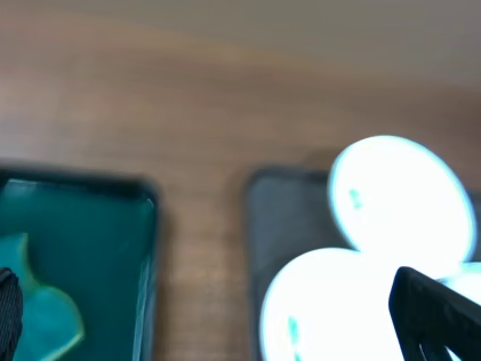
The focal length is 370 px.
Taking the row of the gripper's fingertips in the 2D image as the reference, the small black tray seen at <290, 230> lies above it.
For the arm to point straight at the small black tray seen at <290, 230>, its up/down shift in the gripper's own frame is 19.5 cm down.
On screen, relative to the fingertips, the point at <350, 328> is lower.
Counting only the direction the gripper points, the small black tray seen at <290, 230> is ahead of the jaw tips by 28.0 cm.
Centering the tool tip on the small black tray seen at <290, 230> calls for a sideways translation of 9.8 cm right.
